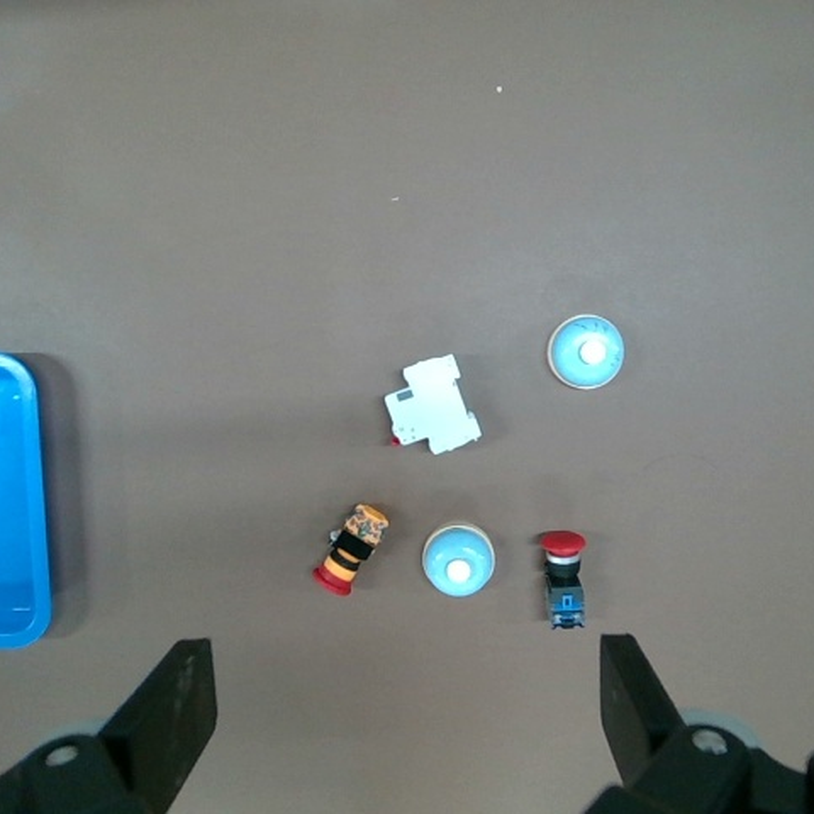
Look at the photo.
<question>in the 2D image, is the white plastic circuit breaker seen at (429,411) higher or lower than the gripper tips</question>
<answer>higher</answer>
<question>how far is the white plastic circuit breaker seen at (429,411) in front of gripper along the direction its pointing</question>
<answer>38.9 cm</answer>
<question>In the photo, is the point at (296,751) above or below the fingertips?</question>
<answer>below</answer>
